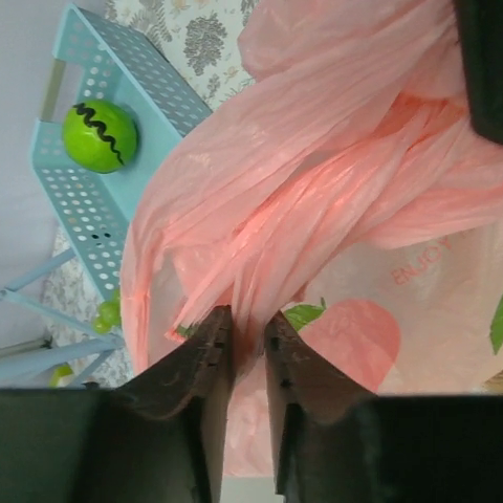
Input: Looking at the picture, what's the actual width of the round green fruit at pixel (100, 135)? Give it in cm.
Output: 8 centimetres
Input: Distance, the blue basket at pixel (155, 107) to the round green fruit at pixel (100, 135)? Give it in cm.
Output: I get 14 centimetres.
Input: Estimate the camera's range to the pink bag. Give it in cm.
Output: Estimated at 12 centimetres.
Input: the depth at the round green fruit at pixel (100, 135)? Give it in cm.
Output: That's 48 centimetres.
